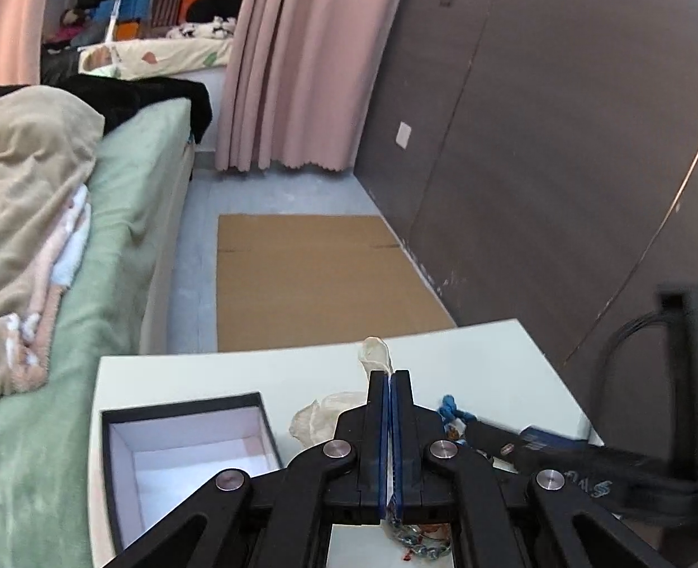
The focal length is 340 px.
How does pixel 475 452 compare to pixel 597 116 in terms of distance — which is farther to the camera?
pixel 597 116

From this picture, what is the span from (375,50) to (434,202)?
2.672 feet

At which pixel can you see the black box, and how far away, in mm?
(189,467), 192 mm

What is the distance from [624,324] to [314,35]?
1479 mm

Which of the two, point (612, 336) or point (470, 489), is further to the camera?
point (612, 336)

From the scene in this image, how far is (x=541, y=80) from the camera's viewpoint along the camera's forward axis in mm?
637

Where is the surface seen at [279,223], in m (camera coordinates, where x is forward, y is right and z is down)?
(1.283, -0.269, -0.229)

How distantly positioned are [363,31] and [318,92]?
0.349 metres

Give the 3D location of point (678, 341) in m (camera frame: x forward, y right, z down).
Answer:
(0.094, 0.139, 0.024)

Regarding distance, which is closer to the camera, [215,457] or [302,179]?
[215,457]

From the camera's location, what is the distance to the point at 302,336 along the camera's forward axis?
2.917 feet

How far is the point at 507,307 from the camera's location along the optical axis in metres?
0.817

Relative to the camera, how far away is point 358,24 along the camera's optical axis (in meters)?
1.171

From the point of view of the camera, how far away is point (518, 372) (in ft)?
1.030

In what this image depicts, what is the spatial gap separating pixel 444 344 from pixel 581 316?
47.9 centimetres

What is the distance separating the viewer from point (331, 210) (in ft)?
4.701

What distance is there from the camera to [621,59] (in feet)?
1.379

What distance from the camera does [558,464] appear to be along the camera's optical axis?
10.9 cm
